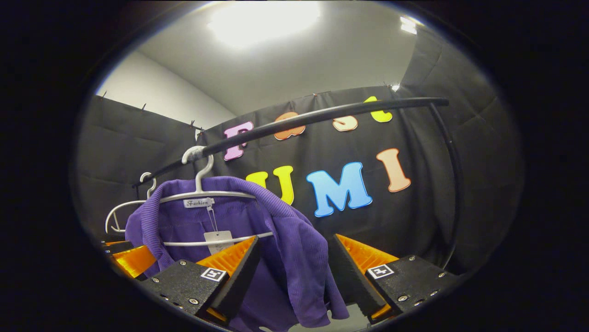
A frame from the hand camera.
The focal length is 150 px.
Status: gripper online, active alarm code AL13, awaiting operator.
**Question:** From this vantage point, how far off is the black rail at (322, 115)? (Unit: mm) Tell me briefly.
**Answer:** Depth: 181 mm.

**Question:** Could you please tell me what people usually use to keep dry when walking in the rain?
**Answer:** An umbrella or raincoat

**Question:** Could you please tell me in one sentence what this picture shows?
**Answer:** A purple garment hangs on a white hanger from a black rail, with colorful letters on a dark backdrop behind it and gripper jaws in the foreground.

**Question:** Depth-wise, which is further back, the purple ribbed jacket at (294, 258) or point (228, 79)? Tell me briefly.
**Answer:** Point (228, 79), by depth.

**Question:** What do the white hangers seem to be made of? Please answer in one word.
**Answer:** Plastic

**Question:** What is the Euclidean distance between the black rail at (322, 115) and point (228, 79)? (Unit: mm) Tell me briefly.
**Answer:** I get 2362 mm.

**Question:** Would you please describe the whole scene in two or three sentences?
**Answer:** A fisheye view shows a black clothes rail with white hangers, one of them holding a purple garment with a tag. Behind it, colorful letters are attached to a dark backdrop, under a bright ceiling light. Two black and orange gripper jaws with printed square markers reach in from the bottom.

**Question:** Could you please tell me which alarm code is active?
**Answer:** AL13

